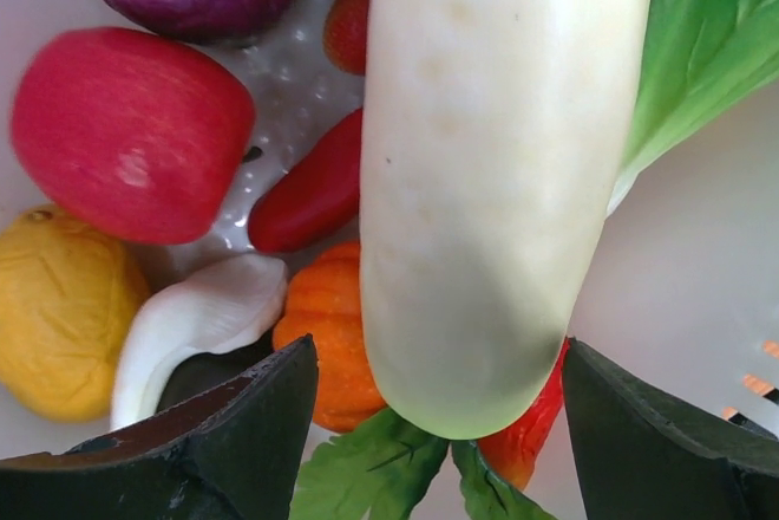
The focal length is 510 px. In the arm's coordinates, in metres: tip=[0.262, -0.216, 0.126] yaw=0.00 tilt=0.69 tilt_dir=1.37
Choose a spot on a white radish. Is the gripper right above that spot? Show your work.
White radish: pixel (503, 76)
Where the gripper would land: (440, 347)
Gap right in the image ≈ 0.007 m
Gap up in the image ≈ 0.069 m
Image right, in the arm's axes = (cos(yaw), sin(yaw)) = (cos(0.00), sin(0.00)) = (1.000, 0.000)
Image up, in the arm's axes = (-sin(yaw), cos(yaw)) = (0.000, 1.000)
Move = gap right × image right + gap up × image up = 0.007 × (1.000, 0.000) + 0.069 × (0.000, 1.000) = (0.007, 0.069) m
Target = tip + move = (0.262, -0.216) + (0.007, 0.069) = (0.269, -0.147) m
Length of the move = √(0.007² + 0.069²) = 0.069 m
Lined up (within 0.02 m)? 0.069 ≥ 0.02, so no
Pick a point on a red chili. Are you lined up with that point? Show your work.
Red chili: pixel (308, 206)
Where the gripper would land: (440, 347)
Gap right in the image ≈ -0.043 m
Gap up in the image ≈ 0.035 m
Image right, in the arm's axes = (cos(yaw), sin(yaw)) = (cos(0.00), sin(0.00)) = (1.000, 0.000)
Image up, in the arm's axes = (-sin(yaw), cos(yaw)) = (0.000, 1.000)
Move = gap right × image right + gap up × image up = -0.043 × (1.000, 0.000) + 0.035 × (0.000, 1.000) = (-0.043, 0.035) m
Target = tip + move = (0.262, -0.216) + (-0.043, 0.035) = (0.219, -0.181) m
Length of the move = √((-0.043)² + 0.035²) = 0.055 m
Lined up (within 0.02 m)? 0.055 ≥ 0.02, so no
